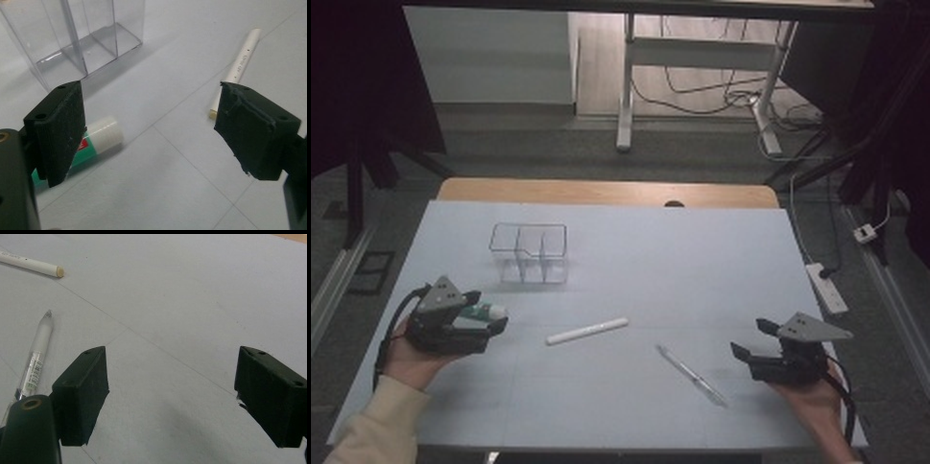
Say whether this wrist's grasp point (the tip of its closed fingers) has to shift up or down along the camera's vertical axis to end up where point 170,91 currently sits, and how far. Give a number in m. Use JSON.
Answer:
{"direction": "up", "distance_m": 0.020}

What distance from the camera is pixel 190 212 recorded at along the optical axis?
0.521 feet

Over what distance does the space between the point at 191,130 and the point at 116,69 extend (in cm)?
10.5

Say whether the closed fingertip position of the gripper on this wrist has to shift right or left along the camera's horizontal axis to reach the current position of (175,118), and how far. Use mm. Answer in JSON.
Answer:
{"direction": "right", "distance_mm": 24}

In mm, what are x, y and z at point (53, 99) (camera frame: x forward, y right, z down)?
(88, -44, -7)

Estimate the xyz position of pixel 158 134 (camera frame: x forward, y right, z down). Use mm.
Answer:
(191, 4, 18)

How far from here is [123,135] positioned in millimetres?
173

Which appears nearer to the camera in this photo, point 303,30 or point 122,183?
point 122,183

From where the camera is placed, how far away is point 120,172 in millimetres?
170

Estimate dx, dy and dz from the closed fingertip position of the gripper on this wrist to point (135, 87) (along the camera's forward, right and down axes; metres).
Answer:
(0.110, -0.015, -0.024)

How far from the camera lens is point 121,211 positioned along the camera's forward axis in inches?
6.08

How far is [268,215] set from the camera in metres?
0.16

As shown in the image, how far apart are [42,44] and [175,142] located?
0.563 ft

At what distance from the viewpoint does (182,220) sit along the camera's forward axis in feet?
0.51

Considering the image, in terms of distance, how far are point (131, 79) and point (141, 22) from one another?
0.08m

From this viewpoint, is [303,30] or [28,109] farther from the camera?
[303,30]

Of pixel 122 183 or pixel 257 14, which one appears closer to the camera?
pixel 122 183

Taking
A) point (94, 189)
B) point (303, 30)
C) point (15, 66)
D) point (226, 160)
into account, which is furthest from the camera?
point (303, 30)

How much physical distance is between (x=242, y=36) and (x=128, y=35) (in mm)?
144

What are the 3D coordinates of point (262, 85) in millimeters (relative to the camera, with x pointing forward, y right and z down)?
(230, 115, -31)

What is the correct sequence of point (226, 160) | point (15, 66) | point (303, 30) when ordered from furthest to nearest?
point (303, 30) → point (15, 66) → point (226, 160)

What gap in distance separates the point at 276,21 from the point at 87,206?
0.32 meters

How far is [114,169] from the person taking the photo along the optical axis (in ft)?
0.56

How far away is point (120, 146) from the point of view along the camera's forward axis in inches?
7.16

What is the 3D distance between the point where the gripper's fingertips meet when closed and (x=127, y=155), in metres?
0.08

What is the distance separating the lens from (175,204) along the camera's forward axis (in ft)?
0.53

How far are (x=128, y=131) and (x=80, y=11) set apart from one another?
13.8 centimetres
